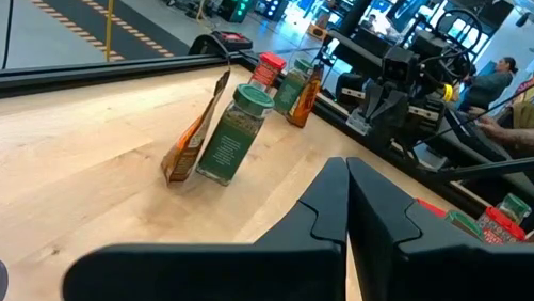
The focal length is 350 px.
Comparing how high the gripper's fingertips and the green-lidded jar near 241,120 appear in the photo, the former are lower.
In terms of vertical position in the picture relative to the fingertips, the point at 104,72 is further up.
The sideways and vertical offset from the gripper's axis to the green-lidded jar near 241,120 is 8.3 cm to the left and 7.2 cm down.
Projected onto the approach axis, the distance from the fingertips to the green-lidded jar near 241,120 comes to 24.7 cm.
